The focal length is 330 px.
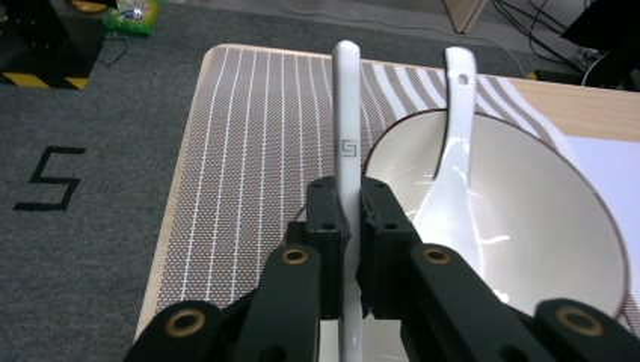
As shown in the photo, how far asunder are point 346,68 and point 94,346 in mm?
872

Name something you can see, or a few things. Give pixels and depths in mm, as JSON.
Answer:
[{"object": "white chopstick", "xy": [346, 151], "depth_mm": 83}]

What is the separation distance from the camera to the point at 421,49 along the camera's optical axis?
1.483 meters

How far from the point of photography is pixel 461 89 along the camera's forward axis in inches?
6.41

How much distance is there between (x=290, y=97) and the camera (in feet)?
0.862

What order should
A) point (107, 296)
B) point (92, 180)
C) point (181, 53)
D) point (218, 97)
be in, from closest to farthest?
point (218, 97), point (107, 296), point (92, 180), point (181, 53)

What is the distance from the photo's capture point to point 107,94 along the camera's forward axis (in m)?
1.045

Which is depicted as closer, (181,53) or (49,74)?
(49,74)

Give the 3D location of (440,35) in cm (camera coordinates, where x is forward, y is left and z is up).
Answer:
(157.0, -58.3, 70.6)

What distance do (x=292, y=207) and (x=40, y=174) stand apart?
3.246 ft

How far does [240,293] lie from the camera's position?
174 millimetres

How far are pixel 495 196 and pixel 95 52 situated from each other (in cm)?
135.7

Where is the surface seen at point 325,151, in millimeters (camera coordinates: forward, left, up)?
(234, -4, 21)

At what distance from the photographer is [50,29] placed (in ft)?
3.467

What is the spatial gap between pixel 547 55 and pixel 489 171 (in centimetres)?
189.1

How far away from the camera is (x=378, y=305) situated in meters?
0.079

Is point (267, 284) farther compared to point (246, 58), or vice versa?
point (246, 58)

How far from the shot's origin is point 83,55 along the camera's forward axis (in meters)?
1.099
